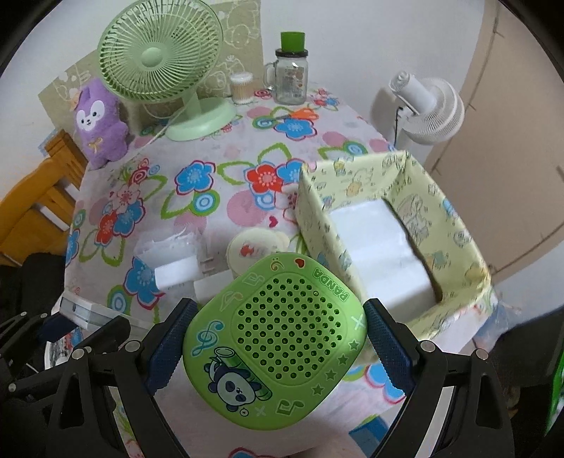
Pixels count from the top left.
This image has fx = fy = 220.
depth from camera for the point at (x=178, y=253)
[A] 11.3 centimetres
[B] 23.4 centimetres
B
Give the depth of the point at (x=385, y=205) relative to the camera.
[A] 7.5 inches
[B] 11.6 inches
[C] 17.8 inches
B
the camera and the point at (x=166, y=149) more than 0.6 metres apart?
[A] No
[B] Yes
A
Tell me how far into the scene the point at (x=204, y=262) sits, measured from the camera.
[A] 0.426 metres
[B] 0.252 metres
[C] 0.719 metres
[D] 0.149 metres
B
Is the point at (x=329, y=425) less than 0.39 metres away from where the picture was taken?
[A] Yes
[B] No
A
